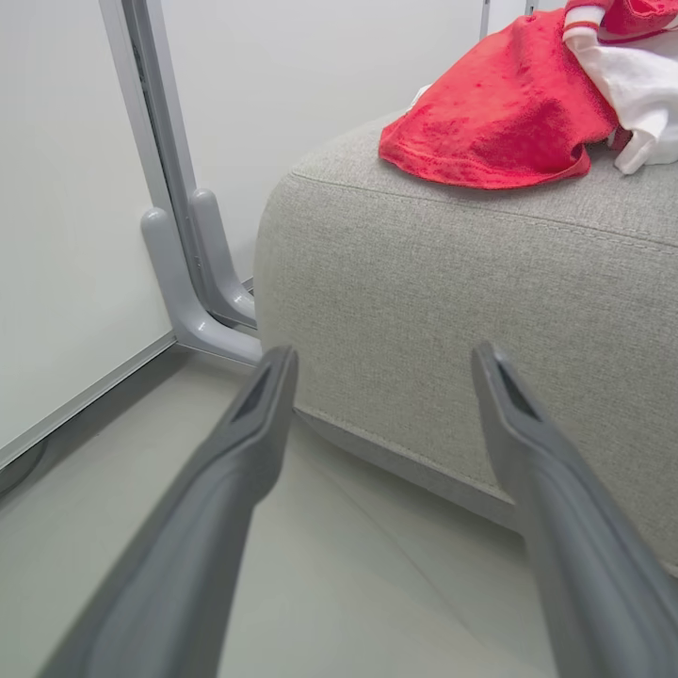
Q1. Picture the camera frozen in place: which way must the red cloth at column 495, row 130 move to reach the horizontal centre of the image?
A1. left

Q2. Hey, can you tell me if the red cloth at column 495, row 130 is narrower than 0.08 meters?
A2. no

